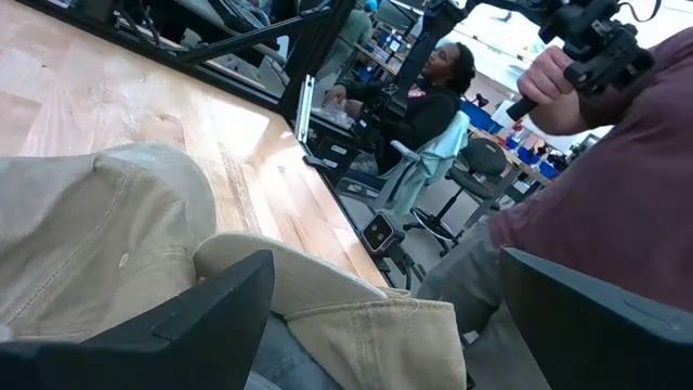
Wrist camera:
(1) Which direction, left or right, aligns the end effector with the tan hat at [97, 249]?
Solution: left
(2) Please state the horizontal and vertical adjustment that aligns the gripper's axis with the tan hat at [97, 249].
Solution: left by 166mm, down by 47mm
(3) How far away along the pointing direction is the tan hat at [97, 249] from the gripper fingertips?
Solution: ~93mm
